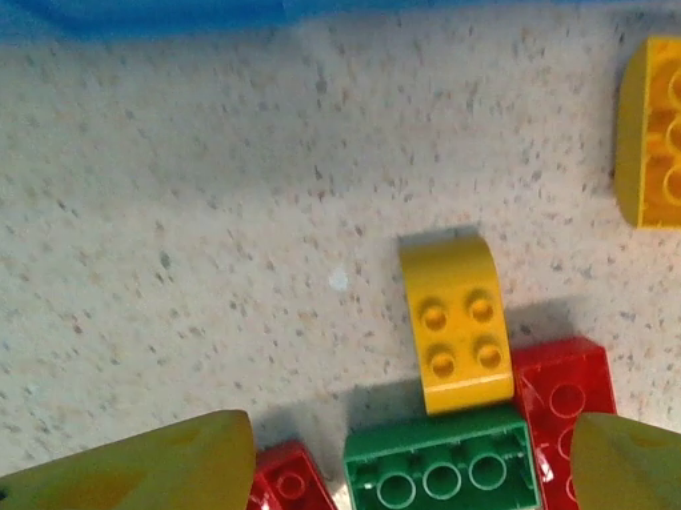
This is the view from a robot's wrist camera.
**Question:** If the red brick at (563, 417) and the green brick at (440, 474) were swept rightward together in the camera's view, which of the green brick at (440, 474) or the red brick at (563, 417) would be at the back, liable to be bumped from behind?
**Answer:** the green brick

**Question:** As the camera sees it, are both 'the gripper isn't right of the red brick at (563, 417)' and 'the red brick at (563, 417) isn't left of the gripper' true?
**Answer:** yes

**Question:** The yellow arched brick at (453, 330) would fall on which page of a book spread, right or left, if the image is printed as-is?
**Answer:** right

**Question:** If I poke the yellow arched brick at (453, 330) on its right side, will it slide toward the centre of the photo?
**Answer:** yes

